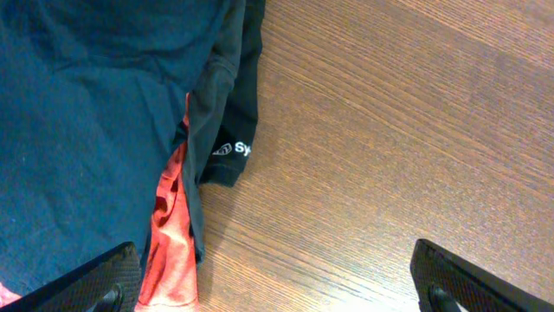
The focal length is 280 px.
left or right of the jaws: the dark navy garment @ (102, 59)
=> For the dark navy garment @ (102, 59), it's left.
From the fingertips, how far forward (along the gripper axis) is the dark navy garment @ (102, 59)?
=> 13.7 centimeters along the approach axis.
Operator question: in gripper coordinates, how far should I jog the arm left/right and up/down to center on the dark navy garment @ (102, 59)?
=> Go 12.4 centimeters to the left and 4.7 centimeters up.
